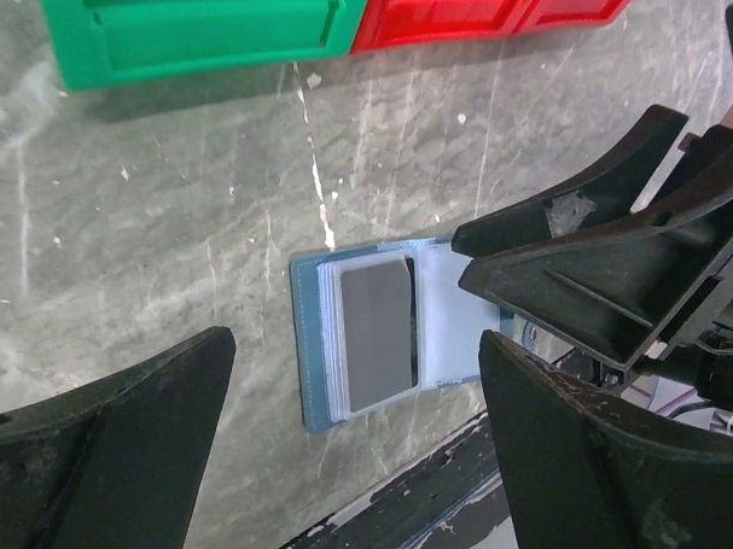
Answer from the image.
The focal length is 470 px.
more distant: pixel (700, 44) or pixel (377, 209): pixel (700, 44)
spatial distance pixel (168, 367) to pixel (371, 25): 0.178 m
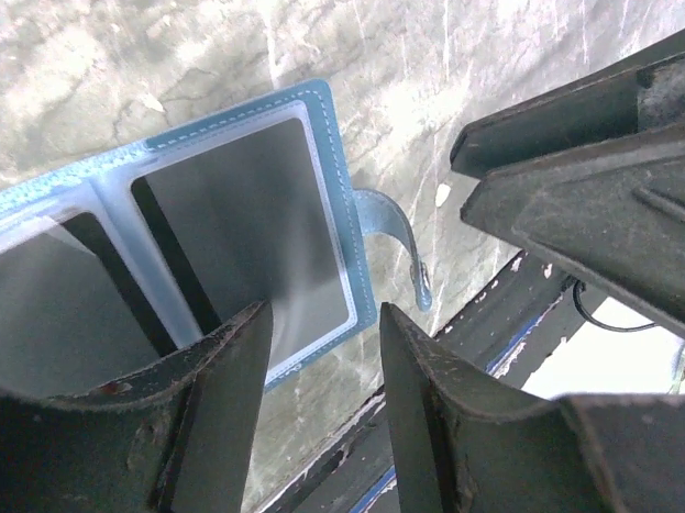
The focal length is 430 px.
more distant: pixel (31, 45) or pixel (583, 104): pixel (583, 104)
spatial distance pixel (536, 352) to pixel (251, 64): 0.271 m
